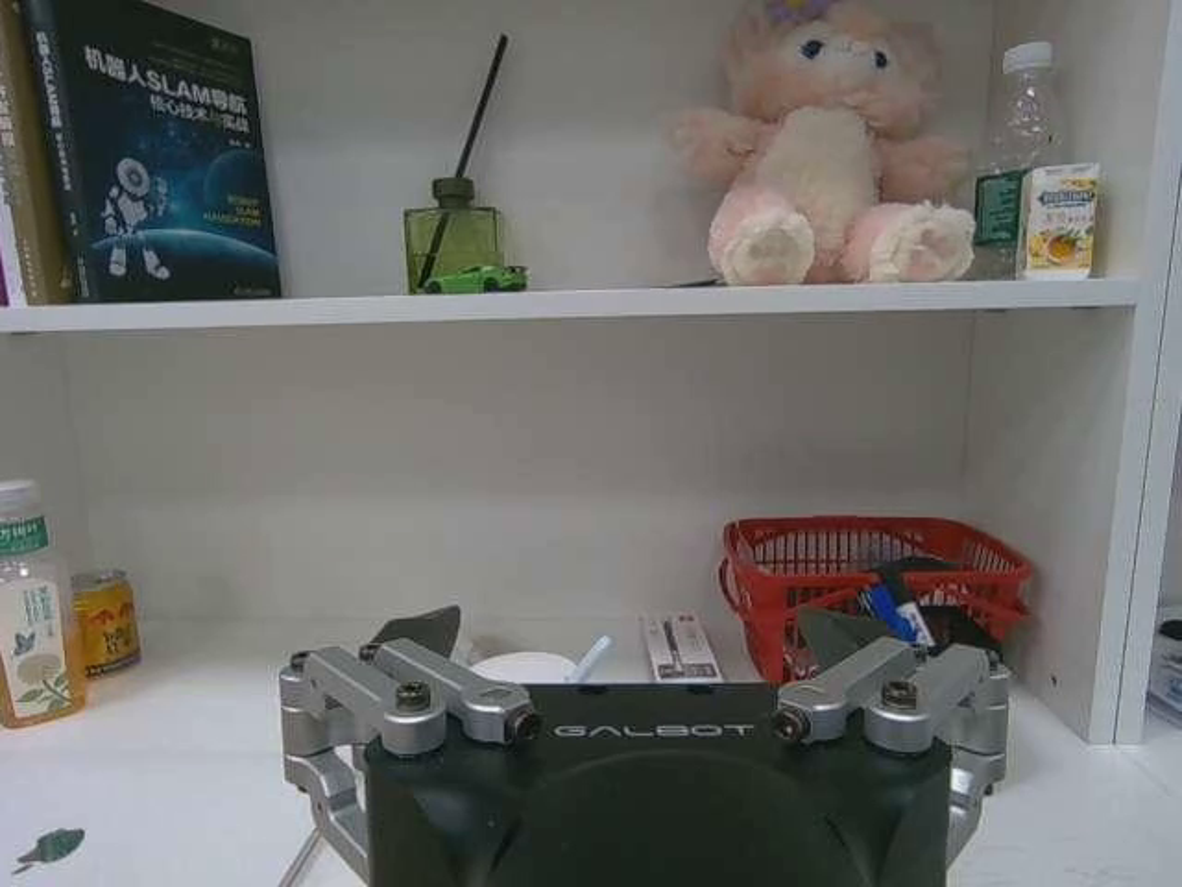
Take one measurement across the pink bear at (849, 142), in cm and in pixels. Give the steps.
Real span ≈ 22.8 cm
Edges: (676, 145), (950, 141)
Span in the image = √((950 − 676)² + (145 − 141)²) = 274 px
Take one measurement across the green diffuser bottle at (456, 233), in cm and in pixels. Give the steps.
Real span ≈ 9.4 cm
Edges: (405, 237), (501, 230)
Span in the image = √((501 − 405)² + (237 − 230)²) = 96 px
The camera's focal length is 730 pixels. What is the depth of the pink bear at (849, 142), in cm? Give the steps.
Depth = focal length × real span / span in the image = 730 × 22.8 / 274 = 60.7 cm
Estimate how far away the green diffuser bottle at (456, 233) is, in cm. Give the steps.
Depth = focal length × real span / span in the image = 730 × 9.4 / 96 = 71.5 cm
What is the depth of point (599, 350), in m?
0.748
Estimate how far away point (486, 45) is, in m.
0.700
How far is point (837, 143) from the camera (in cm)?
59.8
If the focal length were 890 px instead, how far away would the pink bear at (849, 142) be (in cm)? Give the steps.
Depth = focal length × real span / span in the image = 890 × 22.8 / 274 = 74.1 cm
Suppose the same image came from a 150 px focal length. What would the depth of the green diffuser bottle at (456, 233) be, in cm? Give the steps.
Depth = focal length × real span / span in the image = 150 × 9.4 / 96 = 14.7 cm
